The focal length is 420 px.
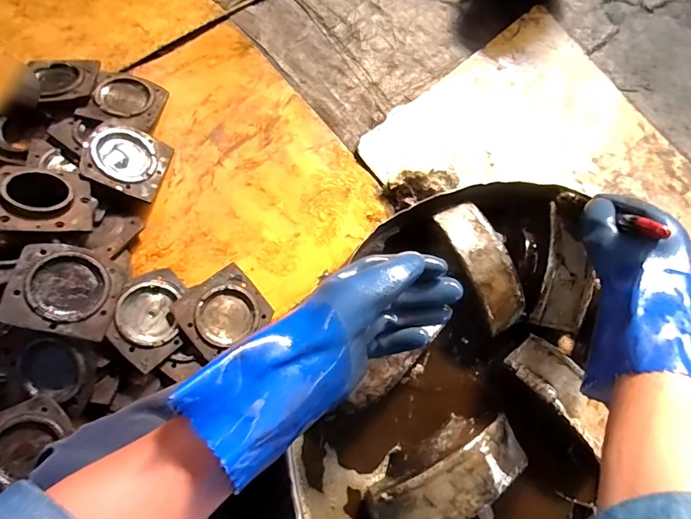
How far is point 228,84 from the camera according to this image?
1.08m

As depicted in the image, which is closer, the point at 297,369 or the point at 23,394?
the point at 297,369

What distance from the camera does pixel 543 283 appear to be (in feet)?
1.69

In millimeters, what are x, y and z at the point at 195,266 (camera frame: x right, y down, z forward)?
(-326, 16, 919)

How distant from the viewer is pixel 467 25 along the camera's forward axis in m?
1.15

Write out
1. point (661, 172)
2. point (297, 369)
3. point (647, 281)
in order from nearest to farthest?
point (297, 369) < point (647, 281) < point (661, 172)

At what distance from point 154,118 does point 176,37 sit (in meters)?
0.27

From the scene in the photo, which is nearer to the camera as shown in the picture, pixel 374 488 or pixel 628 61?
pixel 374 488

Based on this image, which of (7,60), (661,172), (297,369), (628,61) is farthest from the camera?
(7,60)

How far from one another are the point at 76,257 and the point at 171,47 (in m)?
0.65

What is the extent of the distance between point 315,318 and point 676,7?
1.59 meters

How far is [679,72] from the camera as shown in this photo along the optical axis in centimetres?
117.8

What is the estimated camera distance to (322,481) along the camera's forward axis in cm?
48.4

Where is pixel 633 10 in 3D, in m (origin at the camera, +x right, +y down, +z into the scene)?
(0.845, -0.732, 1.241)

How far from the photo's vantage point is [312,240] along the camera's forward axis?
948mm

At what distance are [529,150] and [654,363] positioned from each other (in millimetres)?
850

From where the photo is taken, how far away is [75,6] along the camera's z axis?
1224mm

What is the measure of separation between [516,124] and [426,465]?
3.011ft

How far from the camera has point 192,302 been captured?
84.4cm

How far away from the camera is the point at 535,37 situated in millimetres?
1131

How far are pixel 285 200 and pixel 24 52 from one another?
103.7 centimetres

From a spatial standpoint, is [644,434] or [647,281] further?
[647,281]

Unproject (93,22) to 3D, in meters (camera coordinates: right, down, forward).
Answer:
(-0.718, -0.675, 1.203)
